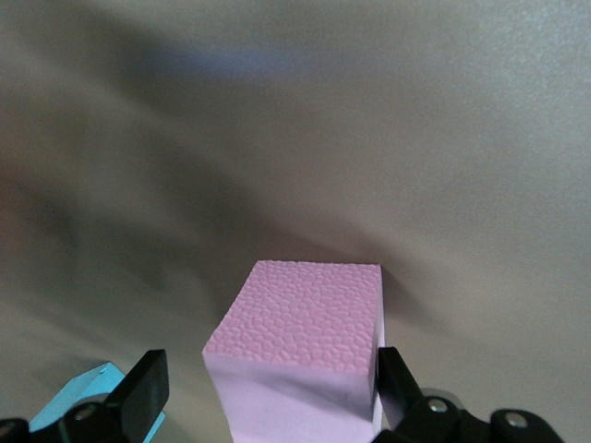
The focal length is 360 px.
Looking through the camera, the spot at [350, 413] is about 12.3 centimetres away.
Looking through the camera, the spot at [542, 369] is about 16.0 centimetres away.
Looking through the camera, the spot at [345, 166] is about 14.0 centimetres away.
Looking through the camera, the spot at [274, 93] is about 13.4 centimetres away.
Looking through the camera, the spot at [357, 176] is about 14.1 centimetres away.
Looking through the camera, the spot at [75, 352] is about 26.8 centimetres away.
